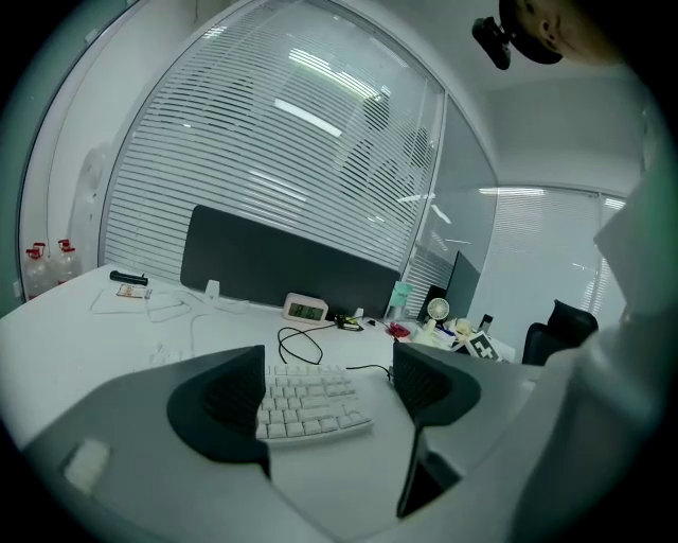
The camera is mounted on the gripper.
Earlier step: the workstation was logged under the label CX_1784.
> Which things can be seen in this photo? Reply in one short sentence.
There is a white desk with a keyboard, a digital clock, cables, a small fan, bottles with red caps, a dark chair and window blinds.
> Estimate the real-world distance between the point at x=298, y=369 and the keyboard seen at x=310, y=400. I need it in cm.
Close to 5.9 cm.
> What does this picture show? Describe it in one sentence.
It is a fisheye view over a gripper's dark jaws towards a white office desk, with glass partitions and blinds behind it and part of a person's face at the top right.
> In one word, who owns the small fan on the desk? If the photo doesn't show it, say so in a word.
Unknown
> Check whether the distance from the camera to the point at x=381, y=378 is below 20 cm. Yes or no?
No
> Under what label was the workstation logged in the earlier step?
CX_1784
